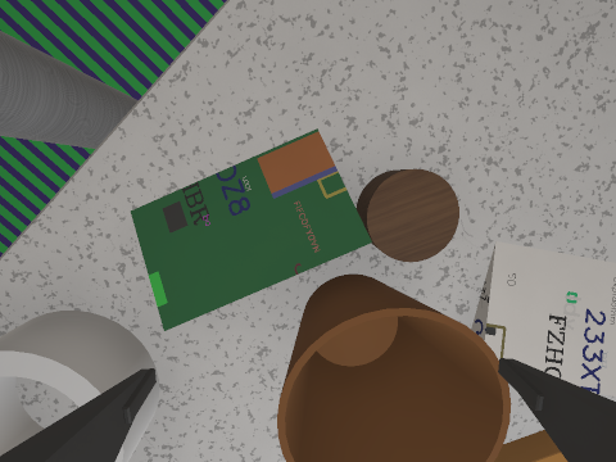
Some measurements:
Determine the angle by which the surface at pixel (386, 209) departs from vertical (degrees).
90
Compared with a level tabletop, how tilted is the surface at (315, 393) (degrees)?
81
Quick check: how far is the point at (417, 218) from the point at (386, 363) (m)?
0.092
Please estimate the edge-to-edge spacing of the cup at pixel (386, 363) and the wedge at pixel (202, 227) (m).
0.015
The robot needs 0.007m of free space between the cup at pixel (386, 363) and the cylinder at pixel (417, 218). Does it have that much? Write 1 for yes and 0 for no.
1
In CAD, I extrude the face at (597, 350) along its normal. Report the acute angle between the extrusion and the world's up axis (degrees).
14
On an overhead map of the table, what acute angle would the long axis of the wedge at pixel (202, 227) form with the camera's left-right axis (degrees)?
23
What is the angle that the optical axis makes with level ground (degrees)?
80
